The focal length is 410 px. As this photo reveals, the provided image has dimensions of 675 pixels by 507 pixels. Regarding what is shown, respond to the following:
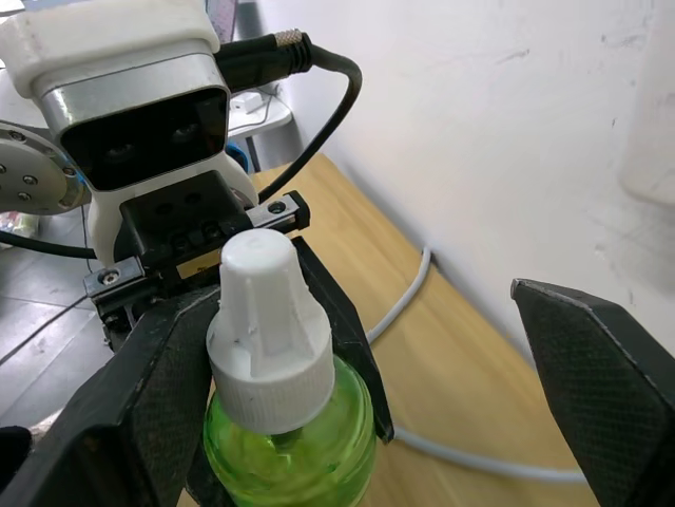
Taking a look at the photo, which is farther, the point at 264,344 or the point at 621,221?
the point at 621,221

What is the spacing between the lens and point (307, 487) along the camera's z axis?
0.093 metres

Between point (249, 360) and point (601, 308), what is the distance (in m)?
0.066

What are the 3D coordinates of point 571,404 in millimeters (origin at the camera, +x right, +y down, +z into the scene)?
(44, 28, 76)

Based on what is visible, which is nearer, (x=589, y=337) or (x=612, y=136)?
(x=589, y=337)

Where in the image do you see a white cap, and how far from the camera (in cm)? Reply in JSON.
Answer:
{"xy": [263, 322], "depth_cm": 7.7}

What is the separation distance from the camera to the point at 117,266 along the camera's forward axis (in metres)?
0.131

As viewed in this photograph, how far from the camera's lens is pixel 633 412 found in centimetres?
6.3

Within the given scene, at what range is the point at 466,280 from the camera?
1.573ft

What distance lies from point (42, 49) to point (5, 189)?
17.8cm

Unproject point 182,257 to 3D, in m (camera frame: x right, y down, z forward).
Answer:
(-0.048, 0.000, 0.129)

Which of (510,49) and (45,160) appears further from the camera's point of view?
(510,49)

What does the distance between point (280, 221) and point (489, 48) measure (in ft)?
0.913

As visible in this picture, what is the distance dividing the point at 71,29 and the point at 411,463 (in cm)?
30.7

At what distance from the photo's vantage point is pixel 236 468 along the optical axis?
3.68 inches

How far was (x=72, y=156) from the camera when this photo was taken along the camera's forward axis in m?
0.093

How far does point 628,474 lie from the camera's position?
0.063m

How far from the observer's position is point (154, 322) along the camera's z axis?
0.246 feet
